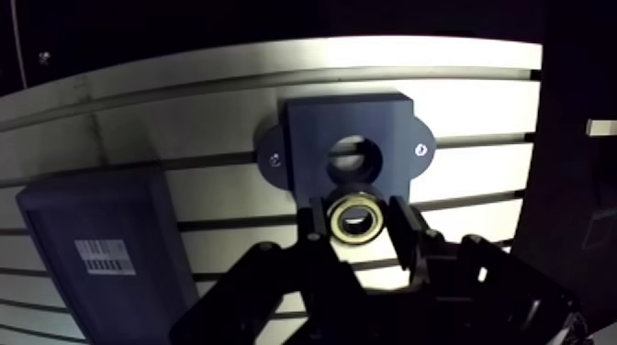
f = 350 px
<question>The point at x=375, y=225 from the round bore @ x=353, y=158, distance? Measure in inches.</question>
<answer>2.6 inches</answer>
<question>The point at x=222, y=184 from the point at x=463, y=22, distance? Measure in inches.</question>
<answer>7.9 inches</answer>
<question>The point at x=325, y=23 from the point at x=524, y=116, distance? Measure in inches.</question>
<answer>6.5 inches</answer>
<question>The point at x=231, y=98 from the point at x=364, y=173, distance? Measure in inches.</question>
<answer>3.9 inches</answer>
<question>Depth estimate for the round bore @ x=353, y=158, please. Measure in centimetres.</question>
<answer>23.2 centimetres</answer>
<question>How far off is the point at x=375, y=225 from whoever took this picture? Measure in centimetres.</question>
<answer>17.8 centimetres</answer>
